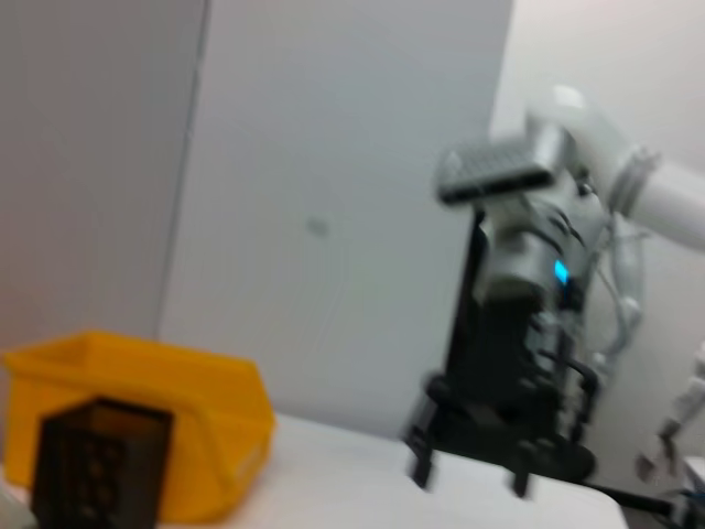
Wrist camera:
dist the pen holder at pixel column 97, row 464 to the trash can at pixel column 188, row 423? 94 mm
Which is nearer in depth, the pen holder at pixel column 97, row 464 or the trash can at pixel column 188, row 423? the pen holder
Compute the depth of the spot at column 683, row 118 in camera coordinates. 2472 mm
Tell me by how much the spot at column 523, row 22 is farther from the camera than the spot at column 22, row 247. 1870 mm
